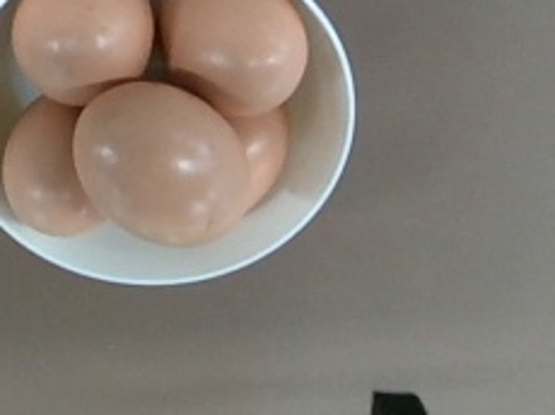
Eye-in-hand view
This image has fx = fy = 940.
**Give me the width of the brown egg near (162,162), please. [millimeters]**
50 mm

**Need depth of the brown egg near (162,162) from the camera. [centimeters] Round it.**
25 cm

